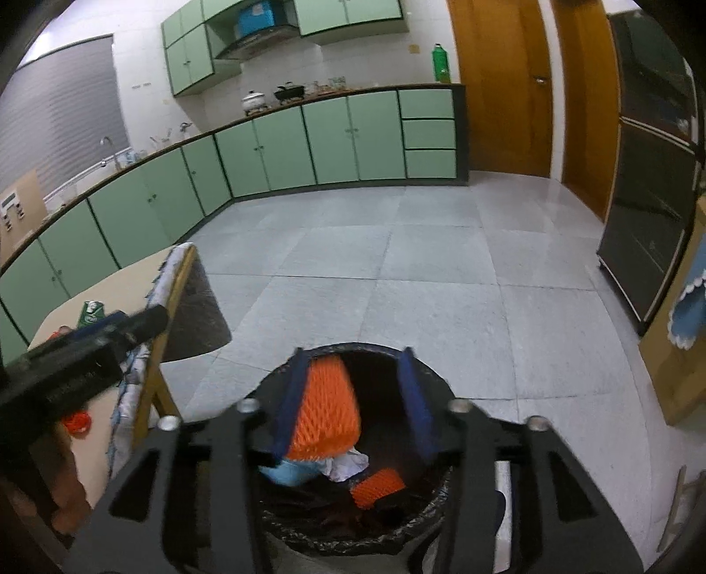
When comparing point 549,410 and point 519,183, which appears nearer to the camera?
point 549,410

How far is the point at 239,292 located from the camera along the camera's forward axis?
112.2 cm

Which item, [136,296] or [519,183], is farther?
[519,183]

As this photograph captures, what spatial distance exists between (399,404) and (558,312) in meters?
0.715

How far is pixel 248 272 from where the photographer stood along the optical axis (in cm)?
124.8

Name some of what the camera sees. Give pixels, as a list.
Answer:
- large orange foam net (327,411)

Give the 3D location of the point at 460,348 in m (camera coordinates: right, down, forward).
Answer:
(0.305, 0.172, 0.735)

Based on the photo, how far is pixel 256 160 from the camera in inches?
77.61

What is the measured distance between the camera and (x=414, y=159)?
1.708 m

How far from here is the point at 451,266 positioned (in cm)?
104.7

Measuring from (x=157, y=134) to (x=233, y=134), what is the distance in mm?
818

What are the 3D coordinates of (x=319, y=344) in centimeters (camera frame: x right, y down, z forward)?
(-11.3, 17.2, 83.4)

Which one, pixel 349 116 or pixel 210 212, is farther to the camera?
pixel 210 212

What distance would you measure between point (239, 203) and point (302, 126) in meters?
0.960

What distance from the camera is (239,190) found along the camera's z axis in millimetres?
2201

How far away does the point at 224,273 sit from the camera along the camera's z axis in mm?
1278

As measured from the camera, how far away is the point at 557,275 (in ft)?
2.939

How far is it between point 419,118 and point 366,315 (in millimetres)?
1409
